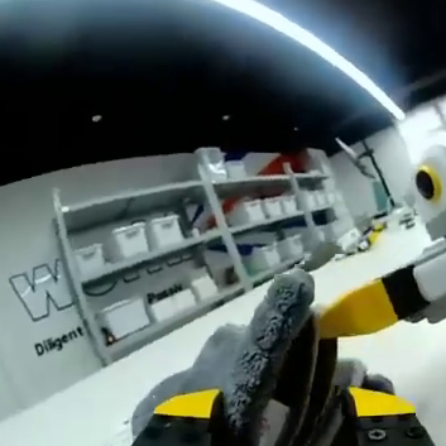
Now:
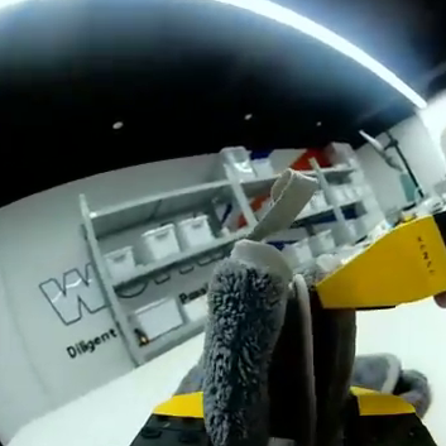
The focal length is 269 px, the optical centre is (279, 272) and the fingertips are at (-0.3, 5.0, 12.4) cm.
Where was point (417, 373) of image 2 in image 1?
[382, 377]
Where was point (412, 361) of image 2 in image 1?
[373, 366]
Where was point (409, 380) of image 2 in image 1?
[376, 384]
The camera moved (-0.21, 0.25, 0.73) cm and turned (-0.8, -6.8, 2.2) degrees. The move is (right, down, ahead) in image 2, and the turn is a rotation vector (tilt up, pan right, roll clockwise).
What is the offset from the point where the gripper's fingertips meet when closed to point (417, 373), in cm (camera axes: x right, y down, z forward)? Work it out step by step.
Same point in image 1: (382, 377)
Lens distortion: too large to triangulate
Estimated depth ≈ 17.0 cm
Right of the camera ≈ 10.3 cm
Down from the camera ≈ 7.5 cm
From the fingertips = (right, down, depth) − fingertips = (10.3, 7.5, 17.0) − (-0.3, 5.0, 12.4) = (10.6, 2.5, 4.6) cm
Between the fingers? no
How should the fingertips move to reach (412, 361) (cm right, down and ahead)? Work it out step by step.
Same point in image 1: (373, 366)
Lens distortion: too large to triangulate
Estimated depth ≈ 21.7 cm
Right of the camera ≈ 12.3 cm
Down from the camera ≈ 8.3 cm
From the fingertips = (right, down, depth) − fingertips = (12.3, 8.3, 21.7) − (-0.3, 5.0, 12.4) = (12.6, 3.3, 9.3) cm
Between the fingers? no
